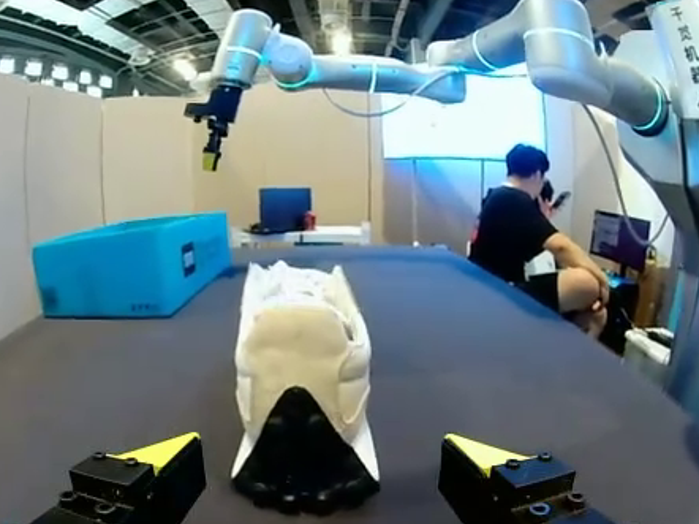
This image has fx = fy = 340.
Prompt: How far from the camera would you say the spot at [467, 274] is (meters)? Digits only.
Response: 0.771

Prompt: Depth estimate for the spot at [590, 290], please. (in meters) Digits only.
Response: 1.004

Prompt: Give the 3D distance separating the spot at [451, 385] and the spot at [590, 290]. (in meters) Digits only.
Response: 1.065

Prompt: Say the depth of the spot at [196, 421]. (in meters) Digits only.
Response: 0.228

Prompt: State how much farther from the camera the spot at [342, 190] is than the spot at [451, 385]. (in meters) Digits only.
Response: 2.148

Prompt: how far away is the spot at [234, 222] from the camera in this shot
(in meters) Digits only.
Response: 2.654

